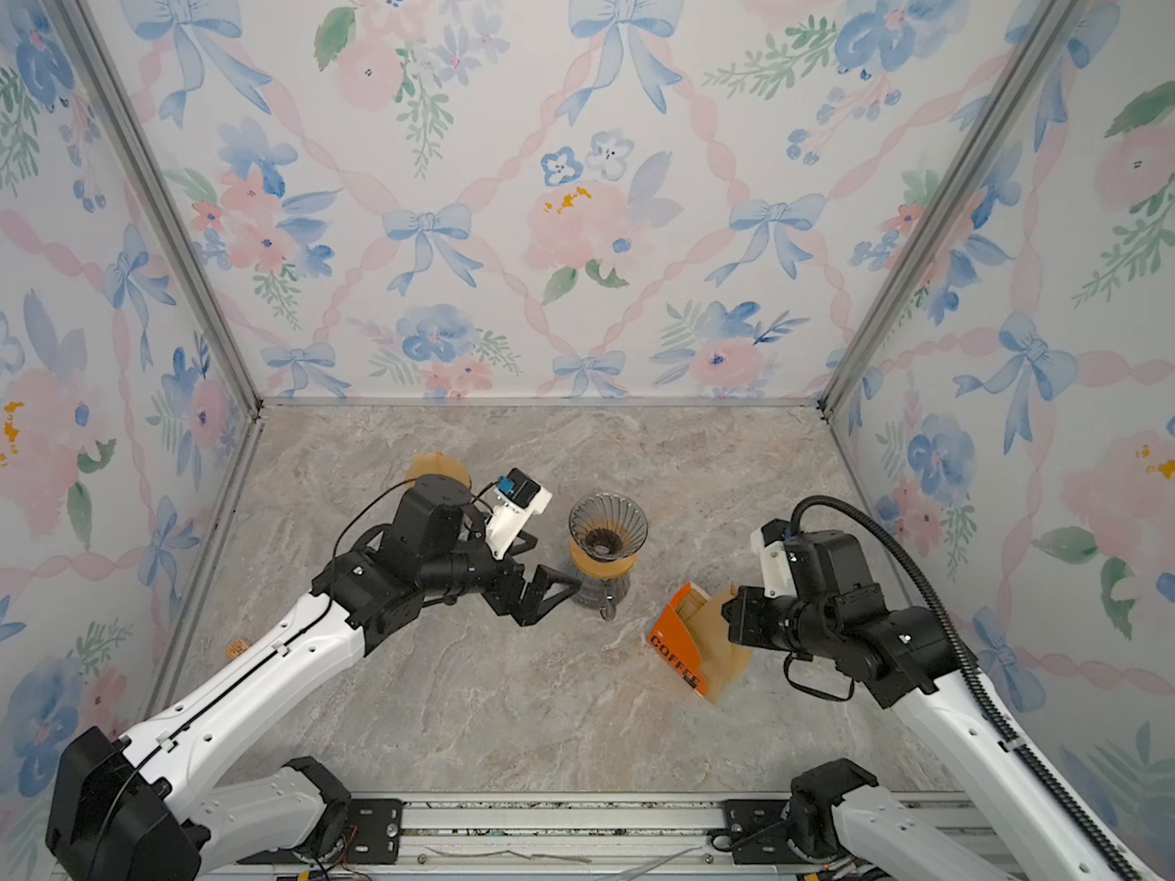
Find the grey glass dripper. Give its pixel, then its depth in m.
(604, 525), 0.906 m
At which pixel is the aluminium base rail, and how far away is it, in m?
(483, 857), 0.742 m
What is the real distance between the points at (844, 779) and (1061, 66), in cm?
92.1
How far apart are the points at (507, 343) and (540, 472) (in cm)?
26.5
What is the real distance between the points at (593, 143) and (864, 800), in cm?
91.2
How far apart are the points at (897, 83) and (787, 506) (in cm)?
65.5
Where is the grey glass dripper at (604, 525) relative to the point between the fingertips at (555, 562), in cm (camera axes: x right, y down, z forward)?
8.7, -2.7, 17.9
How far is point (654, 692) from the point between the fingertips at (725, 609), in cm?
18.2
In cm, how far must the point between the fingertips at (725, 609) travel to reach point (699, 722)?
18.4
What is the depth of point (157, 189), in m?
0.909
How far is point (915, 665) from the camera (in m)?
0.498
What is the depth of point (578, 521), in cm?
87.2
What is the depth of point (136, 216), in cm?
90.9
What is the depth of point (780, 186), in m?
0.956
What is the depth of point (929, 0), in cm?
76.7
